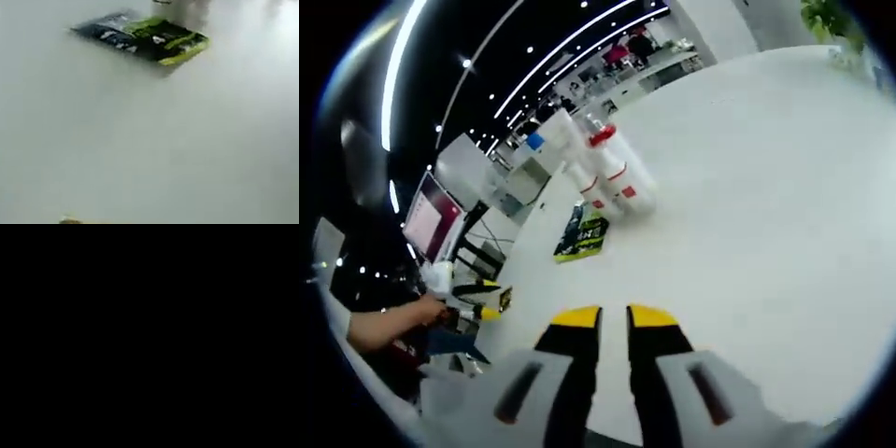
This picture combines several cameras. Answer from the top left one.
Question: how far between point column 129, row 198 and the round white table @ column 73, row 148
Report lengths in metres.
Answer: 0.058 m

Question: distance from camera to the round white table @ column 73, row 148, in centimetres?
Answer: 17.3 cm

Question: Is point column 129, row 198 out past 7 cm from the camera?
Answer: yes

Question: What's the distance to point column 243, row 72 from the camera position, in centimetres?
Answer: 28.0 cm

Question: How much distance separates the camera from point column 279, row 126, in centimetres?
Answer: 22.2 cm

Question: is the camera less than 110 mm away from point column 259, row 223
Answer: no

